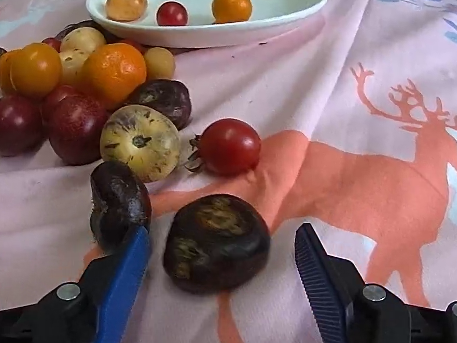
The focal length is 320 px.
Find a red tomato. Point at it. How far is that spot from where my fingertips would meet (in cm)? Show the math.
Where the fingertips would meet: at (224, 238), depth ≈ 12.9 cm
Red tomato: at (227, 145), depth ≈ 15.8 cm
Ahead = object depth - fingertip depth = 15.8 - 12.9 = 2.9 cm
Right of the fingertips ≈ 0.2 cm
Down from the fingertips ≈ -3.9 cm
Distance = √(ahead² + right² + down²) = √(2.9² + 0.2² + (-3.9)²) = 4.9 cm
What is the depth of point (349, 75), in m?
0.223
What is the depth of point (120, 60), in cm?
19.1
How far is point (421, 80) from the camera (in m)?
0.230
